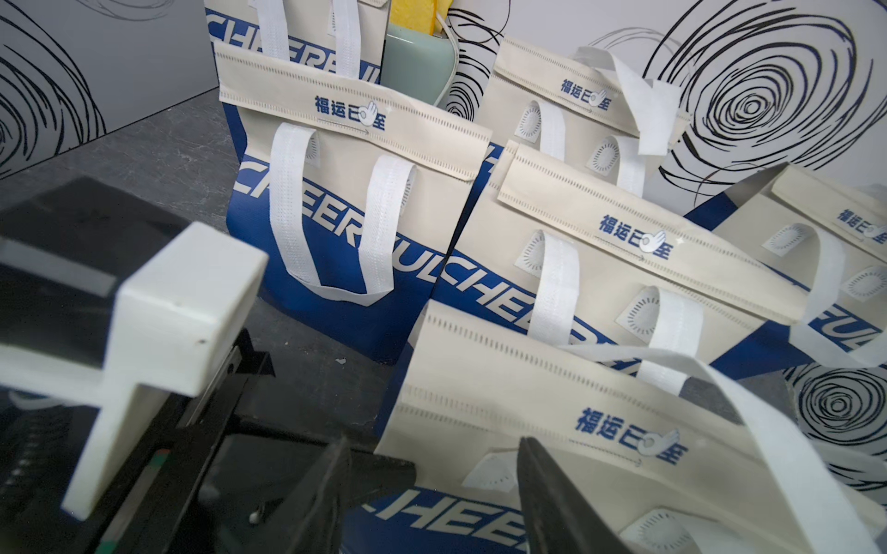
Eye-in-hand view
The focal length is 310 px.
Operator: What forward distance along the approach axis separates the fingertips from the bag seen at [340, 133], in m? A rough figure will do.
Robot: 0.19 m
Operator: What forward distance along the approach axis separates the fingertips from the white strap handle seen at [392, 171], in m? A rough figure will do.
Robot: 0.15 m
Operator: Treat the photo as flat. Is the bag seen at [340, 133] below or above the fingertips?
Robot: Above
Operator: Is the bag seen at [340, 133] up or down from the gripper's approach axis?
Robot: Up
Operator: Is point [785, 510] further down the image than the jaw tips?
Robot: Yes
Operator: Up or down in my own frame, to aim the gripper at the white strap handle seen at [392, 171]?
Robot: Up
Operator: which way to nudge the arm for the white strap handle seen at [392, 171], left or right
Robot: Left
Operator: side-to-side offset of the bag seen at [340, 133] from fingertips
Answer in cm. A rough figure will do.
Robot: Left by 7 cm
